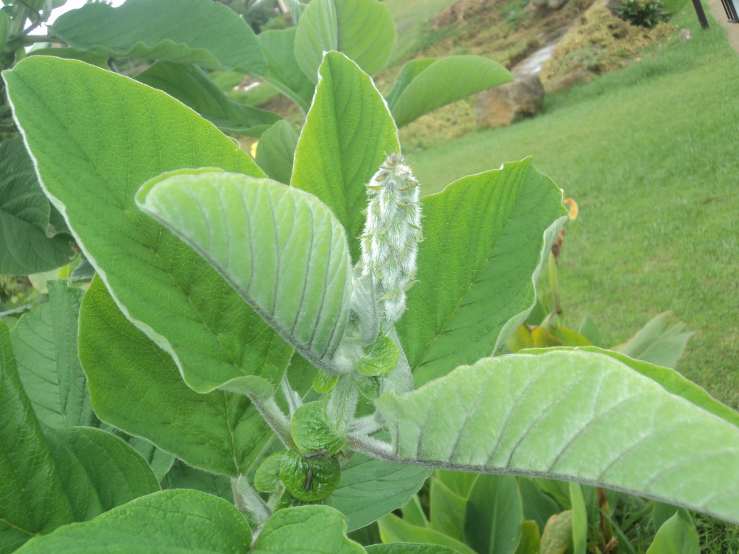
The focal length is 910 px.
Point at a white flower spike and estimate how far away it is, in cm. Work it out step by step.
Position in the image: (391, 236)
Edge pixels: (388, 327), (394, 152)
Span in pixels = sqrt((394 - 388)^2 + (327 - 152)^2) = 175 px
Physical span ≈ 8.9 cm
Depth = focal length * physical span / span in pixels = 910 * 8.9 / 175 = 46.3 cm
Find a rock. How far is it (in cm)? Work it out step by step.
Position in the image: (510, 102)
Edge pixels: (476, 117), (543, 86)
Span in pixels = sqrt((543 - 476)^2 + (117 - 86)^2) = 74 px
Physical span ≈ 38.0 cm
Depth = focal length * physical span / span in pixels = 910 * 38.0 / 74 = 467.3 cm
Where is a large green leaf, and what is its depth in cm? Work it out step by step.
Position in the image: (122, 239)
Edge pixels: (39, 56), (273, 384)
Span in pixels = sqrt((273 - 39)^2 + (384 - 56)^2) = 403 px
Physical span ≈ 22.6 cm
Depth = focal length * physical span / span in pixels = 910 * 22.6 / 403 = 51.0 cm
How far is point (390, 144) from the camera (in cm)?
57.7
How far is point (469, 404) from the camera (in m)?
0.441
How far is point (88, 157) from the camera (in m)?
0.510
